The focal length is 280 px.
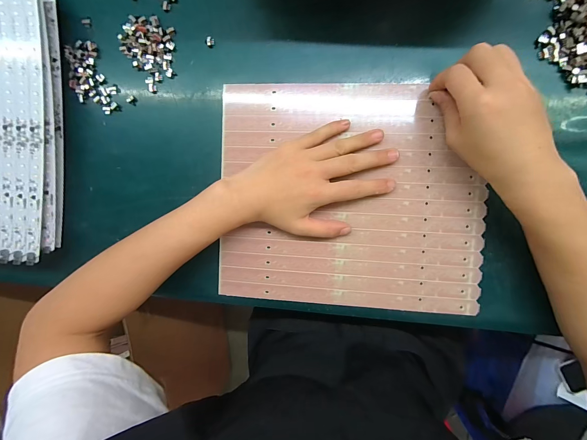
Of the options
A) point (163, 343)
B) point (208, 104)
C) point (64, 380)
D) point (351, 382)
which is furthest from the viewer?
point (163, 343)

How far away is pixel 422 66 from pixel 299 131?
0.469 ft

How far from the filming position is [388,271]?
305mm

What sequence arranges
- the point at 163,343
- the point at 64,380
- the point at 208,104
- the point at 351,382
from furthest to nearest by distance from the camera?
1. the point at 163,343
2. the point at 208,104
3. the point at 351,382
4. the point at 64,380

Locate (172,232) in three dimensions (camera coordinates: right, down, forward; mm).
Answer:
(-118, 12, 274)

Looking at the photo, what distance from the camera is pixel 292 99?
12.08 inches

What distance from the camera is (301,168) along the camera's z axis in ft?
0.913

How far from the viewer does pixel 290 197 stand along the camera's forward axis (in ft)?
0.906

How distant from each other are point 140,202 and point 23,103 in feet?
0.526

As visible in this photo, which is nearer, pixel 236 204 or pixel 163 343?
pixel 236 204

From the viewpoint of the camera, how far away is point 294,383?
0.273 m

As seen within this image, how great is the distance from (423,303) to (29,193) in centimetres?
46.1

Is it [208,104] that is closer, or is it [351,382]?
[351,382]

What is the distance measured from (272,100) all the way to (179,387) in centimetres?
81.2

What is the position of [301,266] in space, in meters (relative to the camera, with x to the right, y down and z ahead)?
(0.009, 0.052, 0.318)

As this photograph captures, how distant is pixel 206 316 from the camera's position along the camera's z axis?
89.1 centimetres

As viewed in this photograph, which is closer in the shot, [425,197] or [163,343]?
[425,197]

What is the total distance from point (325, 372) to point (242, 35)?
38.0 centimetres

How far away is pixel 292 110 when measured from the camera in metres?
0.308

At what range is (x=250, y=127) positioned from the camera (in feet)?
1.031

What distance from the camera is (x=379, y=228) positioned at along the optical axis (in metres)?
0.305

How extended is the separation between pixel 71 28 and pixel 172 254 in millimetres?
300

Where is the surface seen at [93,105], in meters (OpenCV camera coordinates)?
(-0.238, -0.136, 0.334)
